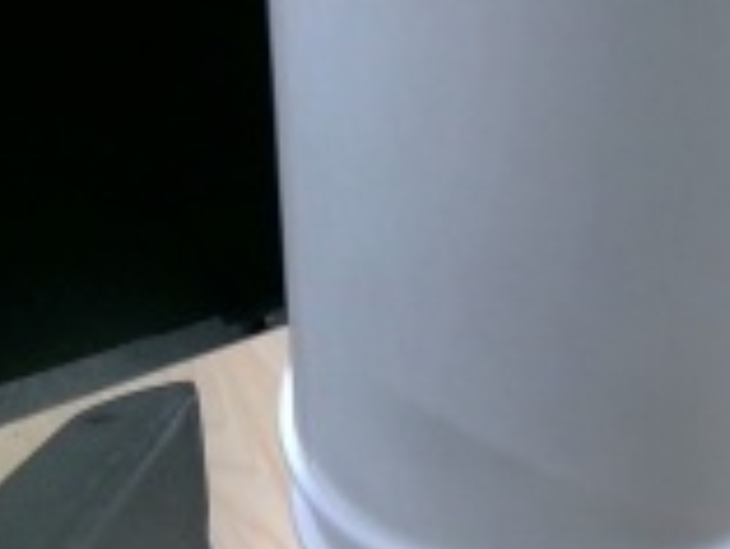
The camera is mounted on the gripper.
Q: camera to the top cup near 564,188 distance pls
Answer in metres.
A: roughly 0.102 m
Q: camera to the point at 476,72 distance pls
Answer in metres.
A: roughly 0.099 m
Q: camera to the point at 104,365 distance pls
Answer in metres.
A: roughly 1.687 m
Q: camera to the point at 239,509 distance pls
Answer in metres.
A: roughly 0.487 m
